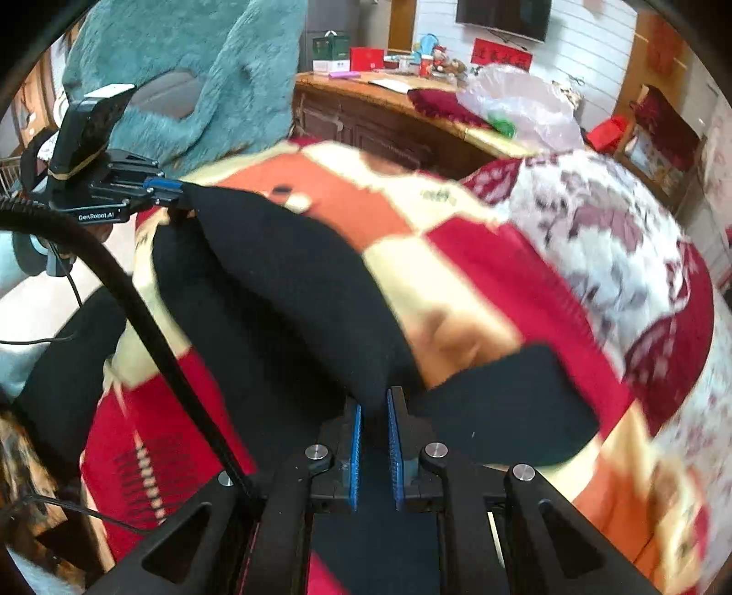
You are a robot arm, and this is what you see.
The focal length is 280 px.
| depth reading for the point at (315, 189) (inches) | 13.5 |
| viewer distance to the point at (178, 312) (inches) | 8.8 |
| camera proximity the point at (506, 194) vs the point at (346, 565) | point at (346, 565) |
